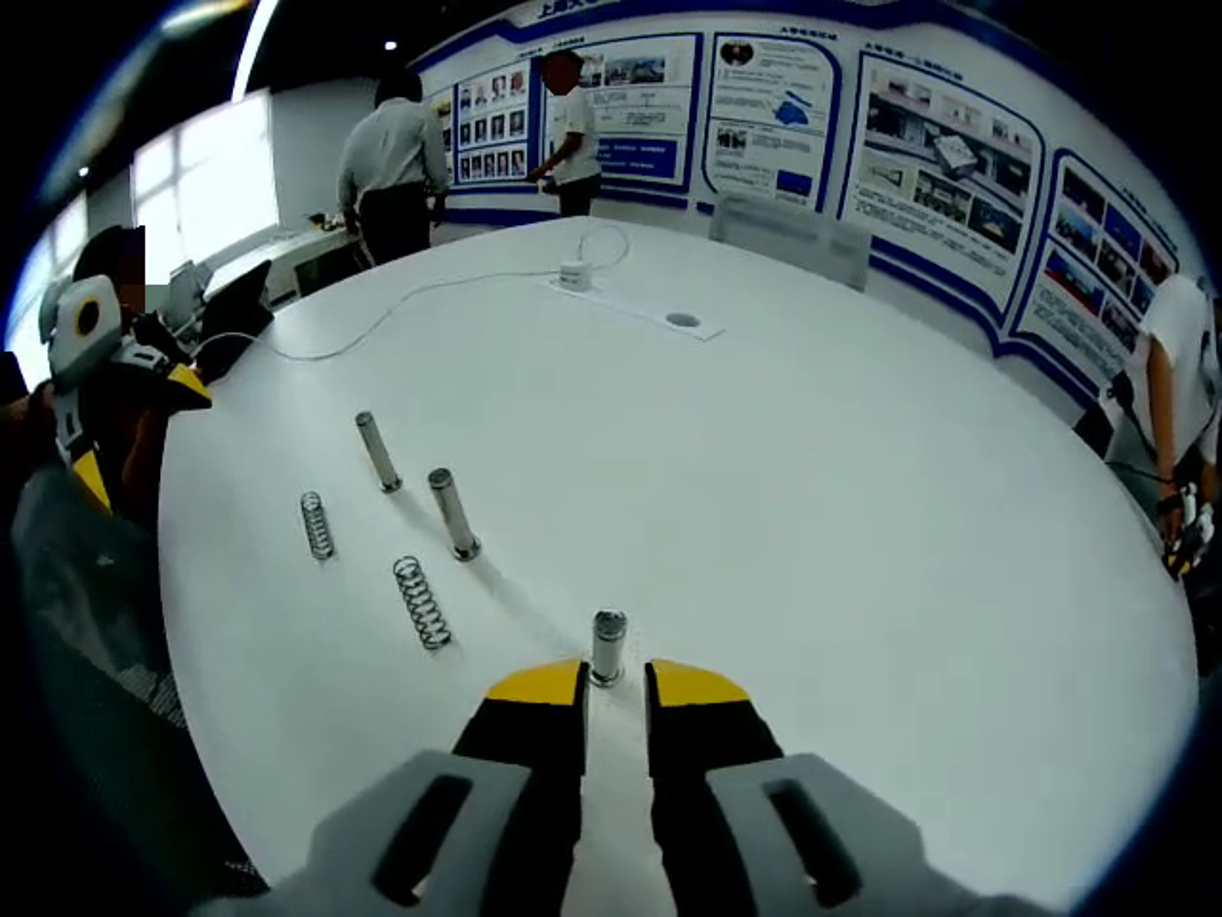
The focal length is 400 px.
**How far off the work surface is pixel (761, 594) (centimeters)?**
It's 0.0 cm up.

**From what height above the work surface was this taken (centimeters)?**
The camera is at 18.4 cm.

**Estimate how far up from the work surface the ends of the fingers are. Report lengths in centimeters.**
I'd estimate 5.2 cm.

